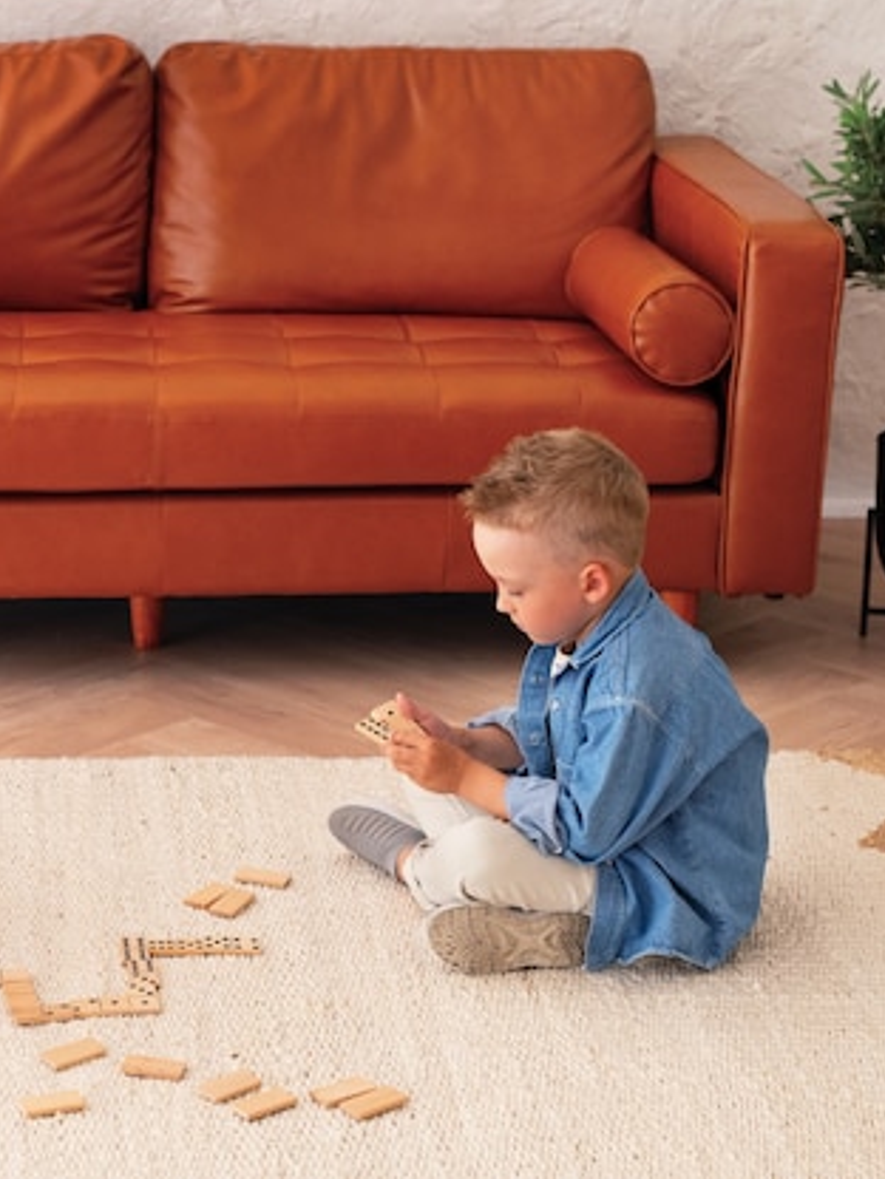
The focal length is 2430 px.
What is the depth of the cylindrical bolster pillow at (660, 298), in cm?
345.1
